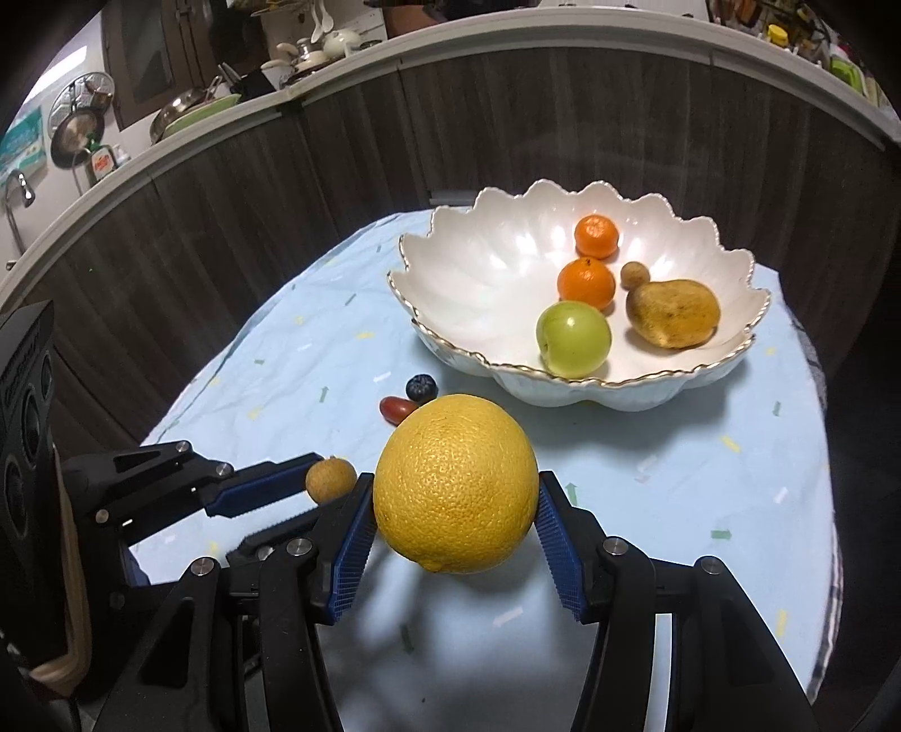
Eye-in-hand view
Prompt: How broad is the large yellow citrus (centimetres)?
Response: 4.9

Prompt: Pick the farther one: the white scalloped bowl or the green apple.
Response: white scalloped bowl

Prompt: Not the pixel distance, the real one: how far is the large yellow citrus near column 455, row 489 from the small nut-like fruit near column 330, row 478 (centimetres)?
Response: 6.8

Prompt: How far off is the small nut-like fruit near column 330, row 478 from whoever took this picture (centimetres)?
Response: 13.2

